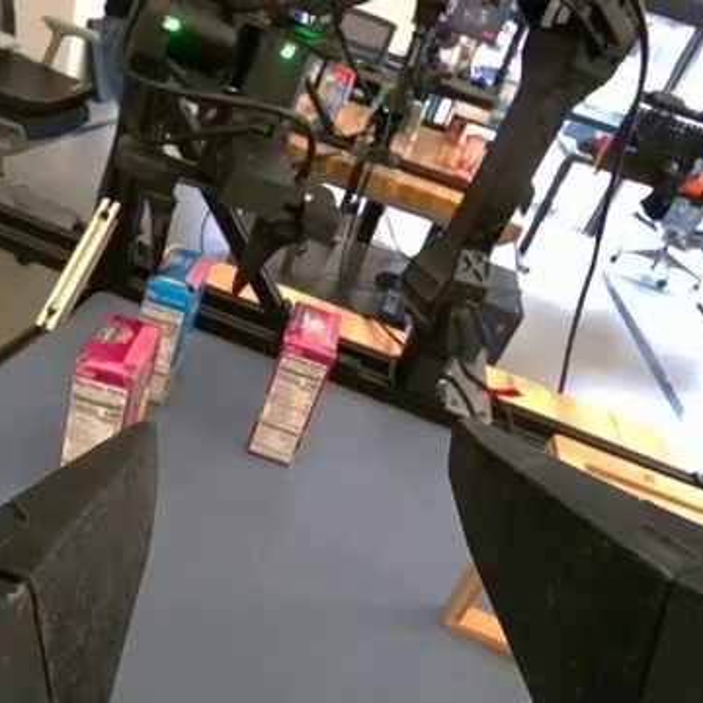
> Taking the blue box at [178, 284] as the fixed target, in which direction, right or left, must the pink box at [313, 330] travel within the frame?
A) right B) left
B
> gripper goes 30 in forward, fingertips past the blue box at [178, 284]?
A) No B) Yes
B
> Would the gripper's fingertips stop short of the pink box at [313, 330] on a forward move of 30 in?
A) No B) Yes
A
